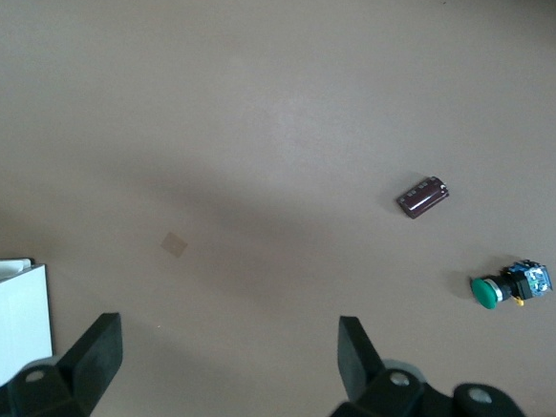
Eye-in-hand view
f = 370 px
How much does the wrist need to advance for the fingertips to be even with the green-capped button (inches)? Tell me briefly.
Still 10 inches.
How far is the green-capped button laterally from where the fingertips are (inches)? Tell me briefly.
12 inches right to line up with the green-capped button.
